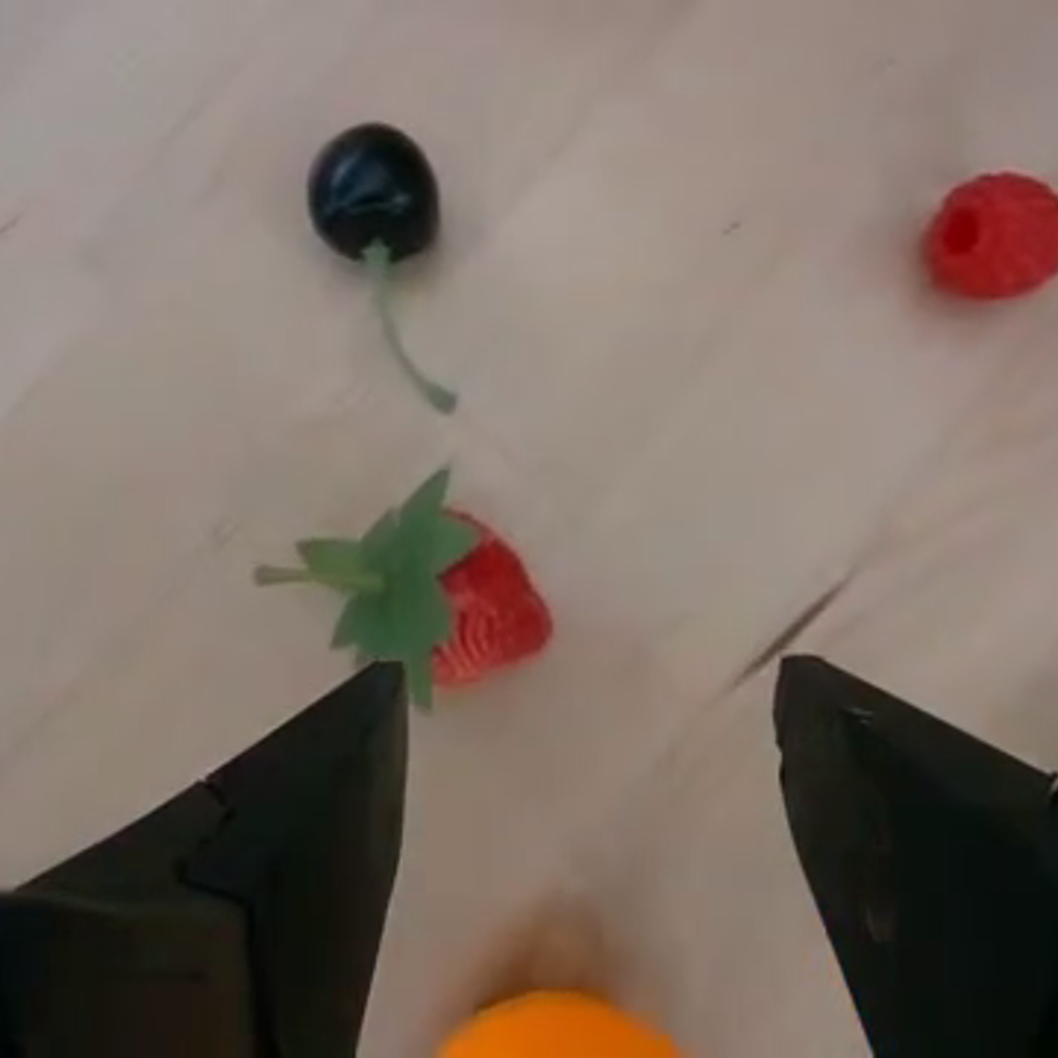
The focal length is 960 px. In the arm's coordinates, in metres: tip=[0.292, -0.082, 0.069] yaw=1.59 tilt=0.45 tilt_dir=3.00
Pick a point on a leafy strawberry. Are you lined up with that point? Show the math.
Leafy strawberry: pixel (468, 601)
Spot straight below the gripper: (506, 675)
Error right in the image ≈ -0.009 m
Error up in the image ≈ 0.013 m
Image right, in the arm's axes = (cos(yaw), sin(yaw)) = (cos(1.59), sin(1.59)) = (-0.019, 1.000)
Image up, in the arm's axes = (-sin(yaw), cos(yaw)) = (-1.000, -0.019)
Move = error right × image right + error up × image up = -0.009 × (-0.019, 1.000) + 0.013 × (-1.000, -0.019) = (-0.013, -0.009) m
New position = tip + move = (0.292, -0.082) + (-0.013, -0.009) = (0.279, -0.091) m
Distance to move = √((-0.013)² + (-0.009)²) = 0.016 m
Lined up (within 0.02 m)? 0.016 < 0.02, so yes
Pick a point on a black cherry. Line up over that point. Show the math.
Black cherry: pixel (377, 189)
Spot straight below the gripper: (506, 675)
Error right in the image ≈ -0.024 m
Error up in the image ≈ 0.086 m
Image right, in the arm's axes = (cos(yaw), sin(yaw)) = (cos(1.59), sin(1.59)) = (-0.019, 1.000)
Image up, in the arm's axes = (-sin(yaw), cos(yaw)) = (-1.000, -0.019)
Move = error right × image right + error up × image up = -0.024 × (-0.019, 1.000) + 0.086 × (-1.000, -0.019) = (-0.086, -0.026) m
New position = tip + move = (0.292, -0.082) + (-0.086, -0.026) = (0.206, -0.108) m
Distance to move = √((-0.086)² + (-0.026)²) = 0.090 m
Lined up to begin with (within 0.02 m)? 0.090 ≥ 0.02, so no
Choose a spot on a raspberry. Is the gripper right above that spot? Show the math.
Raspberry: pixel (1000, 230)
Spot straight below the gripper: (506, 675)
Error right in the image ≈ 0.090 m
Error up in the image ≈ 0.080 m
Image right, in the arm's axes = (cos(yaw), sin(yaw)) = (cos(1.59), sin(1.59)) = (-0.019, 1.000)
Image up, in the arm's axes = (-sin(yaw), cos(yaw)) = (-1.000, -0.019)
Move = error right × image right + error up × image up = 0.090 × (-0.019, 1.000) + 0.080 × (-1.000, -0.019) = (-0.082, 0.088) m
New position = tip + move = (0.292, -0.082) + (-0.082, 0.088) = (0.210, 0.006) m
Distance to move = √((-0.082)² + 0.088²) = 0.120 m
Lined up (within 0.02 m)? 0.120 ≥ 0.02, so no
